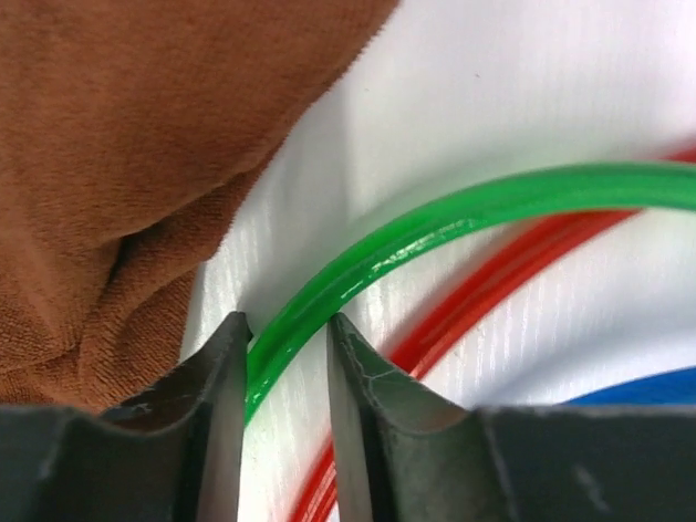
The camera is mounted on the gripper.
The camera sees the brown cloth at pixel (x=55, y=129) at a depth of 8.1cm.
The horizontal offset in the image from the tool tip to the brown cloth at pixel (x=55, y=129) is 3.9cm left.
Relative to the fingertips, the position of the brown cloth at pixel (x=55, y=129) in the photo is higher.
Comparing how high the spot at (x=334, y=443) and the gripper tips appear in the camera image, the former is lower.
